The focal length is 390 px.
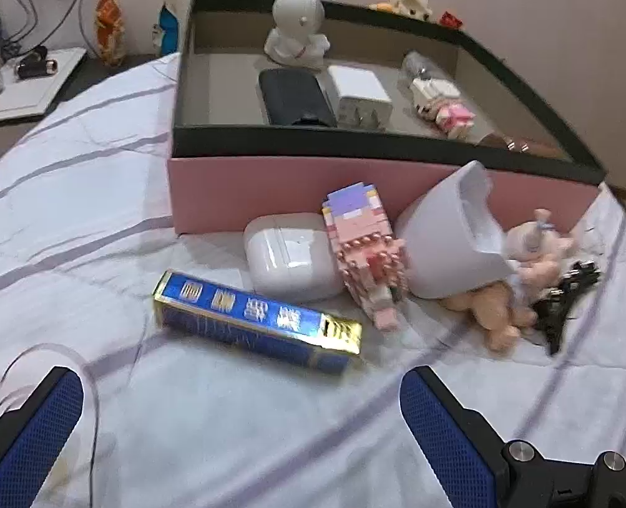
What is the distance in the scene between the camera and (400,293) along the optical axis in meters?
0.15

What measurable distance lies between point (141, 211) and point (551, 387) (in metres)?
0.23

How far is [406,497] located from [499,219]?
0.548 feet

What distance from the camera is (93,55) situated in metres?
0.91

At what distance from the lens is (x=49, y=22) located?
0.78 m

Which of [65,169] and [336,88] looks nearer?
[65,169]

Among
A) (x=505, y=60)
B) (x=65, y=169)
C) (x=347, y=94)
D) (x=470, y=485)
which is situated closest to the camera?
(x=470, y=485)

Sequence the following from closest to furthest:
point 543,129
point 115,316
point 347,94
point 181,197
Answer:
point 115,316
point 181,197
point 347,94
point 543,129

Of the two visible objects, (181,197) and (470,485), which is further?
(181,197)

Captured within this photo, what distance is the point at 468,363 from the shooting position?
165mm

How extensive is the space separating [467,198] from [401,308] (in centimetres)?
6.1

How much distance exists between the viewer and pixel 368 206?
0.492 feet

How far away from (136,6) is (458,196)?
1111 millimetres

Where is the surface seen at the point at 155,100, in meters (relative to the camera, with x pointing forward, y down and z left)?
(0.247, -0.113, 0.110)

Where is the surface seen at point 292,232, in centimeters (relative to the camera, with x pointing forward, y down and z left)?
(16.7, -0.9, 0.9)

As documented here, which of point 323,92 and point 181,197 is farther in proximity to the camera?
point 323,92

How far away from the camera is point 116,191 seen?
7.21 inches

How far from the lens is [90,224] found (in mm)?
166

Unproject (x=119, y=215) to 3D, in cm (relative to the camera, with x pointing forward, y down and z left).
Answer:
(17.3, -1.9, 9.5)

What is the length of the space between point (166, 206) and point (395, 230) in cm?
11.6

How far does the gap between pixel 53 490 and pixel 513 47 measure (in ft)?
5.27

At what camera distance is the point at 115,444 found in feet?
0.36

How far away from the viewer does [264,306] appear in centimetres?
14.1
